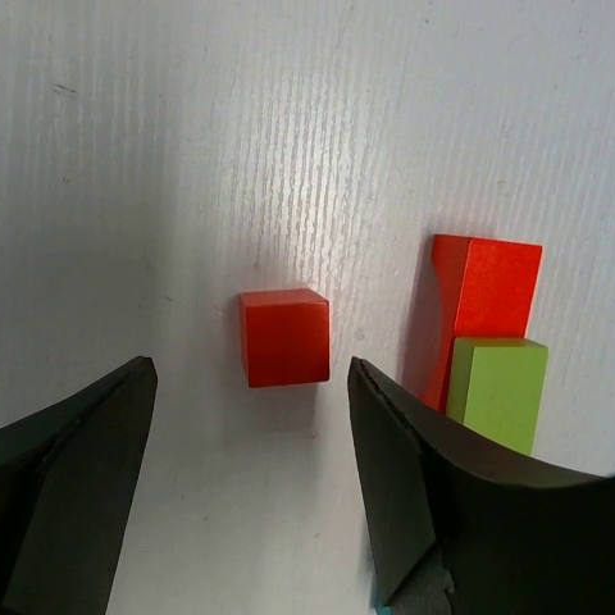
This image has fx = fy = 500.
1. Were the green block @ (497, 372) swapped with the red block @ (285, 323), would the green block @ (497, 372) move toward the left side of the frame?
yes
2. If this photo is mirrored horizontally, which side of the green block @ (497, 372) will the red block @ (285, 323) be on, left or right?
right
